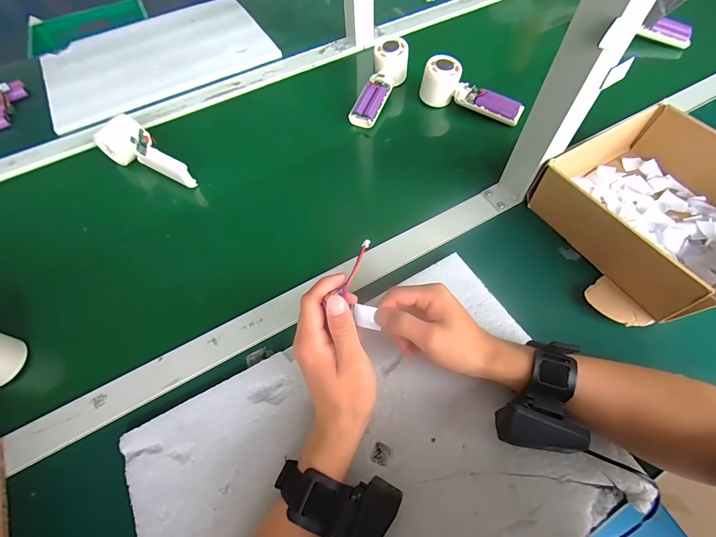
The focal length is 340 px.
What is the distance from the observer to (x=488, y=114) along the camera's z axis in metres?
0.536

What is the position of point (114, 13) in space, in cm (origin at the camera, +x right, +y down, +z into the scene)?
(-107.1, -112.1, 150.5)

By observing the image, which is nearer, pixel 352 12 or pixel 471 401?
pixel 471 401

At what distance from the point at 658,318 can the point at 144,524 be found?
534 mm

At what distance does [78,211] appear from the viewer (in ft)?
1.856

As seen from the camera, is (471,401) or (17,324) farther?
(17,324)

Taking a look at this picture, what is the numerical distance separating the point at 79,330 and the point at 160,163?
0.996 feet

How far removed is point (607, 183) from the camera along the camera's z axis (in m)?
0.451

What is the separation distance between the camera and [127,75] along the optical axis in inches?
25.20

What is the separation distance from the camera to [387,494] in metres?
0.280

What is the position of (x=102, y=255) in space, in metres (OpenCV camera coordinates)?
(-0.447, -0.023, 0.598)

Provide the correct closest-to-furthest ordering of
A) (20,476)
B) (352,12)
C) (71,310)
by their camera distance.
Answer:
(20,476), (71,310), (352,12)

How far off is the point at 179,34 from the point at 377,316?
73.5 centimetres

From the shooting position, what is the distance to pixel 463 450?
0.315m

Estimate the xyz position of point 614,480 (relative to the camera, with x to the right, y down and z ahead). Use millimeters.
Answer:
(225, 187, 301)

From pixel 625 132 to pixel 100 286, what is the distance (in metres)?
0.843

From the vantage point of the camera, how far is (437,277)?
1.311 feet

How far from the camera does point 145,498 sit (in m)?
0.304

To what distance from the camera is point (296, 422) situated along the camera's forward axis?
33.1 cm

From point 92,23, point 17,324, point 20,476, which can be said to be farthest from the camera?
point 92,23

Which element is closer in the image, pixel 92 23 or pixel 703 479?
pixel 703 479

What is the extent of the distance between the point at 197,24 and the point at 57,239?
0.500 metres

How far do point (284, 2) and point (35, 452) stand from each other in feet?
2.973
